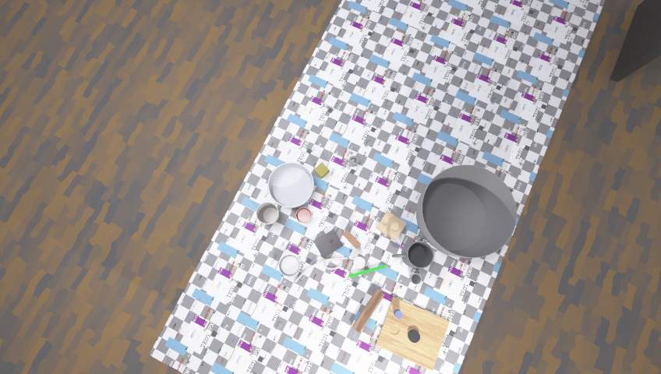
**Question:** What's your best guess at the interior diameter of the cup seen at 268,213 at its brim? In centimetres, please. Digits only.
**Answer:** 6.5

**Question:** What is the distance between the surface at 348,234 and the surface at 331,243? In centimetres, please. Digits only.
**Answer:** 6.2

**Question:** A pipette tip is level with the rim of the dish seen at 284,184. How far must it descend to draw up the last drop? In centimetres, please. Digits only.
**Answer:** 3.8

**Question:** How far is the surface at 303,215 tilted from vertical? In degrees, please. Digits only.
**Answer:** 89

